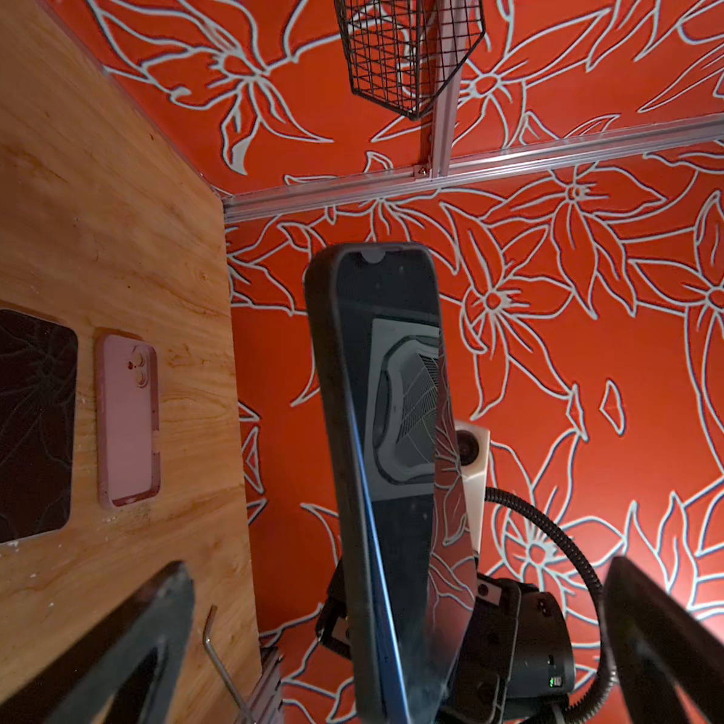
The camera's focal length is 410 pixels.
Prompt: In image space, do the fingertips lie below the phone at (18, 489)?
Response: yep

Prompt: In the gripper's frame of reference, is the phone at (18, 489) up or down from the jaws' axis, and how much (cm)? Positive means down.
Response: 11.6

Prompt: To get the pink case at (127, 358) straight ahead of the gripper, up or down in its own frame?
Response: down

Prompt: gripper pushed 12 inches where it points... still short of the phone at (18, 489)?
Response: nope

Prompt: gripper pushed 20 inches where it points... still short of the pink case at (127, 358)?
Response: nope

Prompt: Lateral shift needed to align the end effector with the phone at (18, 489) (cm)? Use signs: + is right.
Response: -25.2

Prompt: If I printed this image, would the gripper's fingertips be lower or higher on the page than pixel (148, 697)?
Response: higher

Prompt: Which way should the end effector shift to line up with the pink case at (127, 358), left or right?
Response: left

